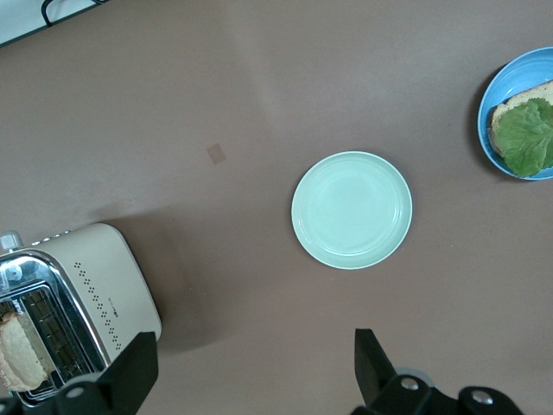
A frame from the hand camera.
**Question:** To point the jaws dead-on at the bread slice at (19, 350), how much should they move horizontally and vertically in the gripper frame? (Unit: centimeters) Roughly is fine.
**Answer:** 32 to the left and 14 down

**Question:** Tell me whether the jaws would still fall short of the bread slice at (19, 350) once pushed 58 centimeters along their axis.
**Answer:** no

